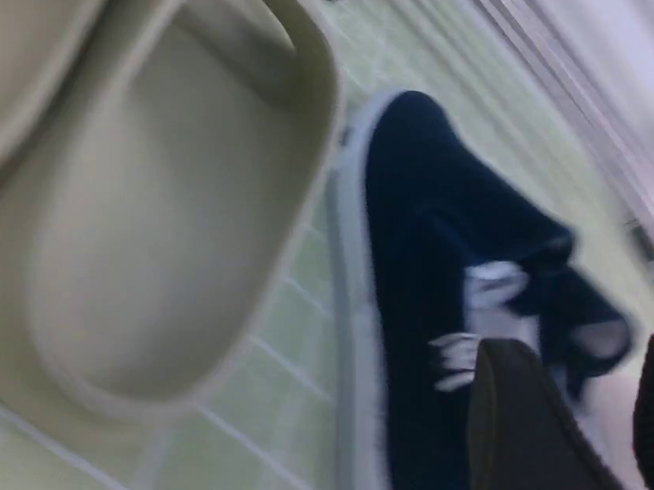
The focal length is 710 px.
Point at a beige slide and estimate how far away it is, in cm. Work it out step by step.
Pixel: (147, 212)
Opposite edges: (45, 129), (281, 268)
Size in the image = sqrt((281 - 45)**2 + (268 - 129)**2) = 274 px
Real size ~ 8.7 cm
Depth = focal length * real size / size in the image = 710 * 8.7 / 274 = 22.5 cm
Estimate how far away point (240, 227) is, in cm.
25.5
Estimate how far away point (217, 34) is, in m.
0.305
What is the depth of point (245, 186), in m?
0.270
